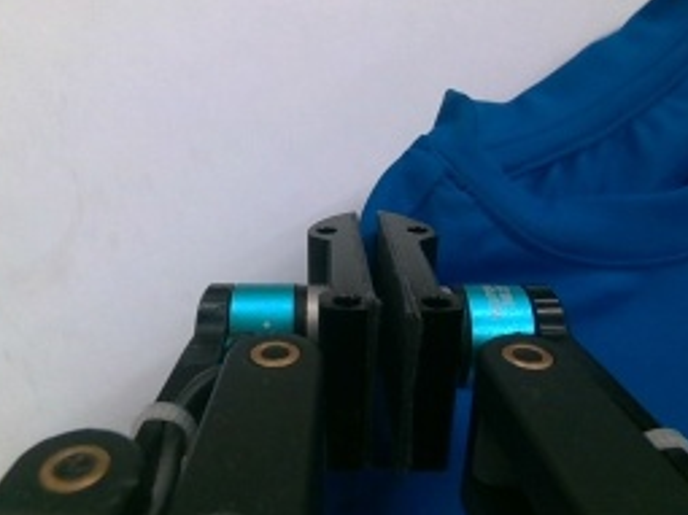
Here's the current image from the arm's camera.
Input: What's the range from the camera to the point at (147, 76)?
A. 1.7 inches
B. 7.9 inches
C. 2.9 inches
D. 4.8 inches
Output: B
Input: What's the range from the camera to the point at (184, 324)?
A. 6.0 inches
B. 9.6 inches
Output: A
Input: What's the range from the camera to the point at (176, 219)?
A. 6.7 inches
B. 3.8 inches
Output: A
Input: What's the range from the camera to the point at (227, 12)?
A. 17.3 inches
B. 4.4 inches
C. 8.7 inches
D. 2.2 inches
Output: C
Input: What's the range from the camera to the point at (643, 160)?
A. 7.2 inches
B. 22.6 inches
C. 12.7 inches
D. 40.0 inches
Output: A
